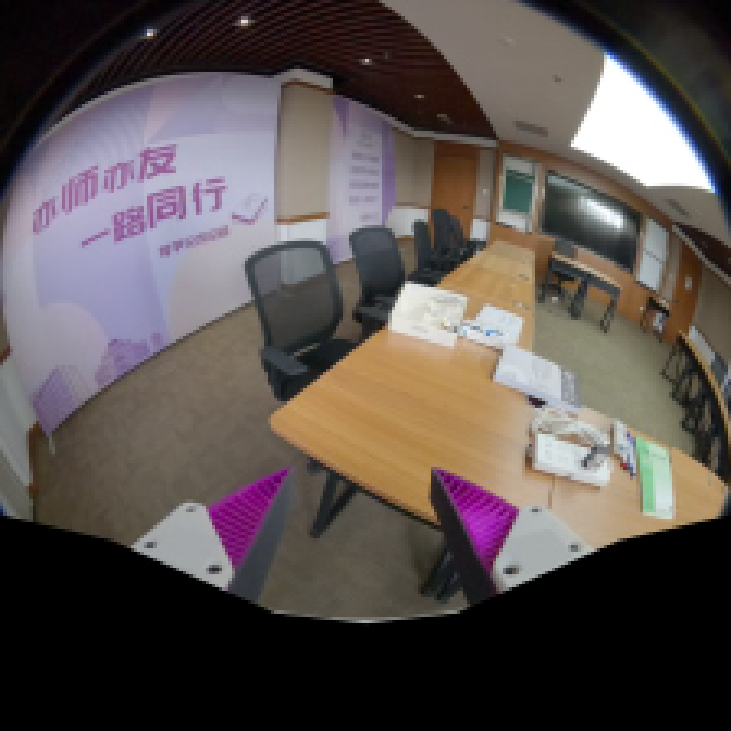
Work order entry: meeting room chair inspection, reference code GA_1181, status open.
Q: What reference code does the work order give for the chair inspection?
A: GA_1181
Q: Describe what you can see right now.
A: I see a meeting room with a long wooden table holding boxes and cables, black mesh chairs, a purple banner with Chinese writing, and a dark screen on the far wall.
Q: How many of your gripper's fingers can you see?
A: I can see two gripper fingers.
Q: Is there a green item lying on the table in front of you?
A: Yes, a green item is lying on the right side of the table.
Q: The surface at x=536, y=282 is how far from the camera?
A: From the viewpoint of this photo, the surface at x=536, y=282 is 14.2 feet away.
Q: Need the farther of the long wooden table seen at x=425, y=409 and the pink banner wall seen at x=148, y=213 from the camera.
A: In terms of distance to the camera, between the long wooden table seen at x=425, y=409 and the pink banner wall seen at x=148, y=213 the larger belongs to the pink banner wall.
